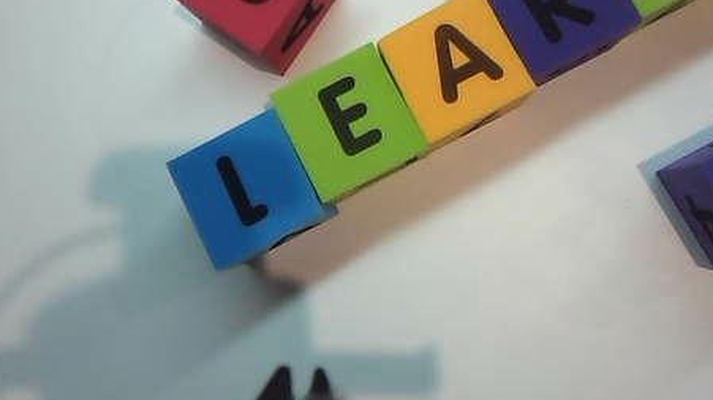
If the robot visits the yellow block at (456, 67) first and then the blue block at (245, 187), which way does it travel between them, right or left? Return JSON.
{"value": "left"}

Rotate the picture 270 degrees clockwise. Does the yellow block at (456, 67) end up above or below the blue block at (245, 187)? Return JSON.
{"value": "above"}

